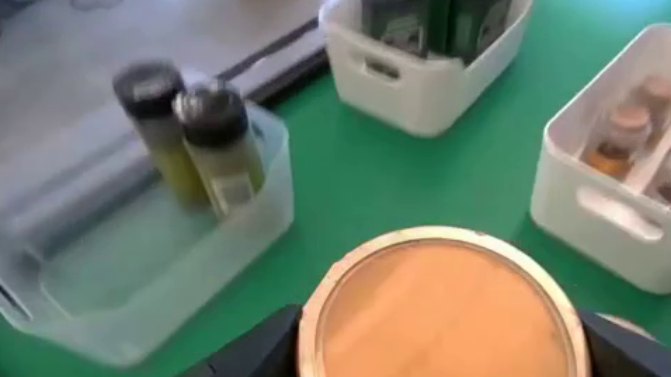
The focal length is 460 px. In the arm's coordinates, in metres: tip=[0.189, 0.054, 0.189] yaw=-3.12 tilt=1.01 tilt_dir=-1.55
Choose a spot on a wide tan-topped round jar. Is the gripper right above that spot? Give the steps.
Wide tan-topped round jar: at (438, 345)
Spot straight below the gripper: (420, 329)
Error right in the picture ~ 0.002 m
Error up in the picture ~ -0.012 m
Picture right, in the arm's axes = (cos(yaw), sin(yaw)) = (cos(-3.12), sin(-3.12)) = (-1.000, -0.022)
Picture up, in the arm's axes = (-sin(yaw), cos(yaw)) = (0.022, -1.000)
Move = error right * picture right + error up * picture up = 0.002 * (-1.000, -0.022) + (-0.012) * (0.022, -1.000) = (-0.002, 0.012) m
New position = tip + move = (0.189, 0.054) + (-0.002, 0.012) = (0.187, 0.066) m
Length of the move = sqrt((-0.002)**2 + 0.012**2) = 0.012 m
Lined up (within 0.02 m)? 0.012 < 0.02, so yes
